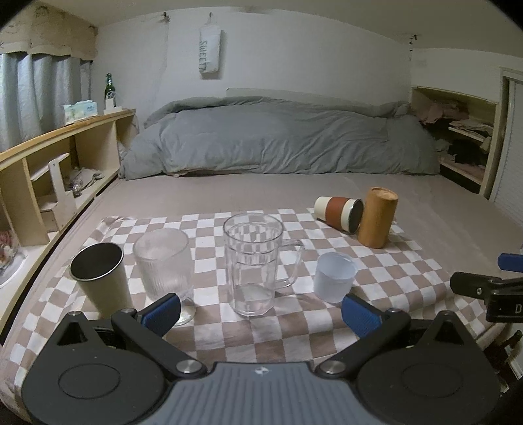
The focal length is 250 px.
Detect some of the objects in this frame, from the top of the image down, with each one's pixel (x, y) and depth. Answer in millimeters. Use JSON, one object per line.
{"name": "white hanging bag", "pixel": [210, 34], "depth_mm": 962}
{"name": "green glass bottle", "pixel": [110, 92], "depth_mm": 1015}
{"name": "gray blanket", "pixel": [259, 134], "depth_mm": 1112}
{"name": "wooden shelf", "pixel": [444, 161], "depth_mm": 1291}
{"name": "wooden shelf", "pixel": [90, 193], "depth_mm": 769}
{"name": "brown wooden cylinder", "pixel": [380, 204], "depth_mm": 445}
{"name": "white and brown cup", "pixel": [344, 214], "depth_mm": 511}
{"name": "clear glass mug", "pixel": [254, 242], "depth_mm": 276}
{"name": "metal cup", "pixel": [98, 269], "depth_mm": 295}
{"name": "translucent white plastic cup", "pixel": [336, 272], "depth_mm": 390}

